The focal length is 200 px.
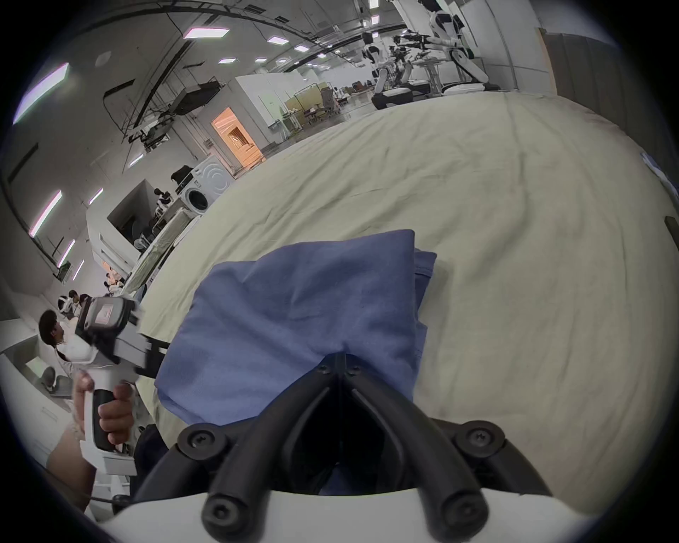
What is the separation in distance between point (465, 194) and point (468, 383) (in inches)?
6.70

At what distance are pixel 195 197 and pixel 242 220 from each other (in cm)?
276.0

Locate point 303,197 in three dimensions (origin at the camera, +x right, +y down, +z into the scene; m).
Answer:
(-0.060, -0.127, 0.323)

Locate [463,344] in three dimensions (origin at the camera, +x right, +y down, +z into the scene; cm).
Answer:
(7.1, 4.2, 9.7)

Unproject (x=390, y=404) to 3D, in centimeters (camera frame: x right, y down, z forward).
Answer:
(2.0, 5.2, 6.7)

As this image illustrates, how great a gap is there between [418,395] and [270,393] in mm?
88

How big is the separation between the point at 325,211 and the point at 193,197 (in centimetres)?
303.3

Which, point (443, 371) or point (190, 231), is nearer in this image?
point (443, 371)

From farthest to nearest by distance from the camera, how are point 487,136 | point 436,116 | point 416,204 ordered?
point 436,116, point 487,136, point 416,204

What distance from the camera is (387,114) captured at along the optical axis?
1.854 ft

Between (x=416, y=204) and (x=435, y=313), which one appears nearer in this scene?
(x=435, y=313)

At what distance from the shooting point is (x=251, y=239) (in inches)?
12.29

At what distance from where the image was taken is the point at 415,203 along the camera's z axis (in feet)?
0.62

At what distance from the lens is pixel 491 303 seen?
10.1cm

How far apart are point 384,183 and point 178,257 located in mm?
770

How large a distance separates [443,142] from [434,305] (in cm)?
29.2

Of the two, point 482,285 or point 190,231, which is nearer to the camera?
point 482,285

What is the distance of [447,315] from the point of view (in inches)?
4.40

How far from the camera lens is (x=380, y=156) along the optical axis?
1.011ft

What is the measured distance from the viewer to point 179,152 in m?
4.87

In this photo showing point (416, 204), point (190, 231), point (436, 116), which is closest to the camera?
point (416, 204)

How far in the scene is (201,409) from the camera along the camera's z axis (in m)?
0.11

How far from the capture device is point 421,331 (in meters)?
0.10
